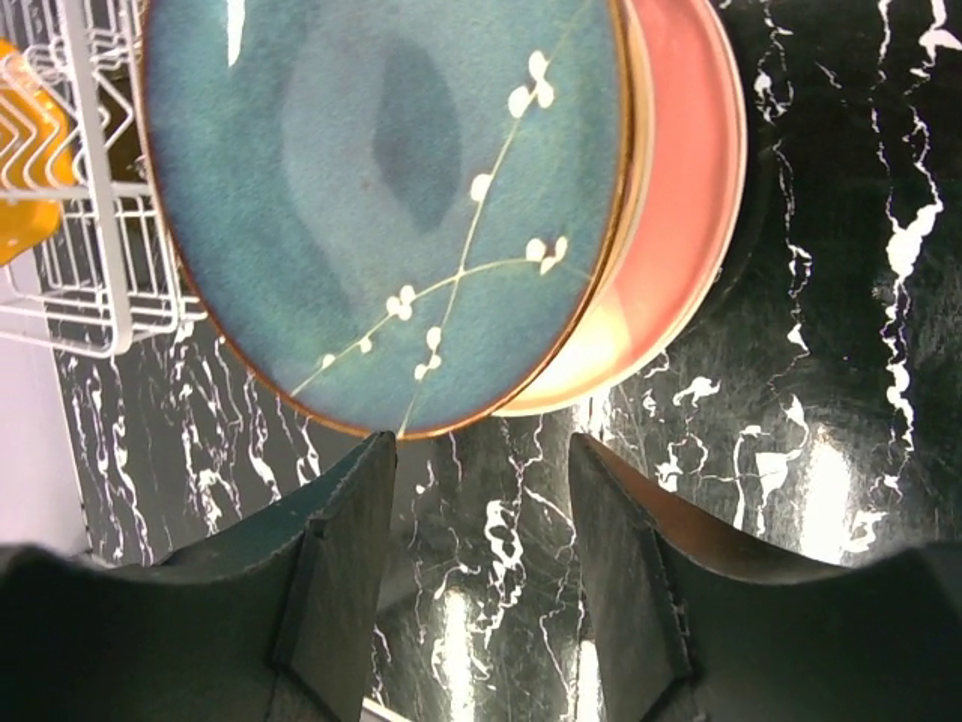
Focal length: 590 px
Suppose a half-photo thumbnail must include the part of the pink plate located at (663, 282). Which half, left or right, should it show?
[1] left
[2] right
2

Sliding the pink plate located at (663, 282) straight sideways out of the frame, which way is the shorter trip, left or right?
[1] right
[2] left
1

